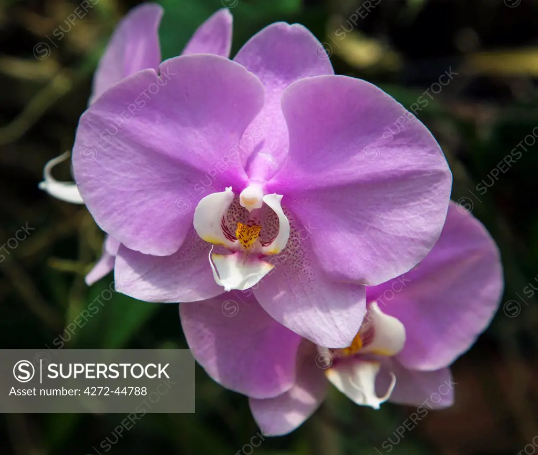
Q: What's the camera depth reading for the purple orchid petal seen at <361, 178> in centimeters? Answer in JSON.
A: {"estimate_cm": 22.1}
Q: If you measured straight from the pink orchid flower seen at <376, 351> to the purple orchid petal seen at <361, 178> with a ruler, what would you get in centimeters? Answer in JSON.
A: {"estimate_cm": 5.4}
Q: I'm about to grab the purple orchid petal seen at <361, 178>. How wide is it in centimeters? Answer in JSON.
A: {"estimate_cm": 5.5}
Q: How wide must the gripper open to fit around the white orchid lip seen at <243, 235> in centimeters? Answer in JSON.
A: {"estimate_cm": 2.5}
